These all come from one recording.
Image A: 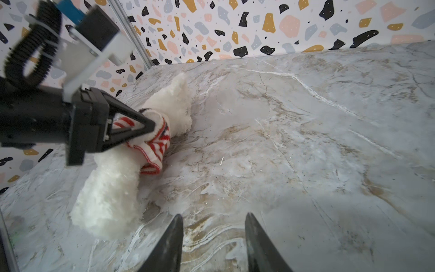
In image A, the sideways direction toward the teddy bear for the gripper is left.
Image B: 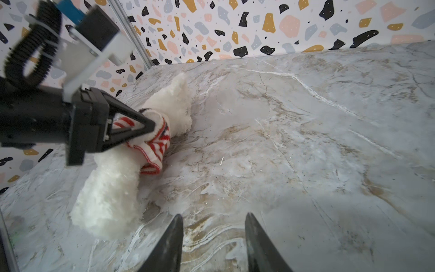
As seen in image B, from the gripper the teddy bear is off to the left.
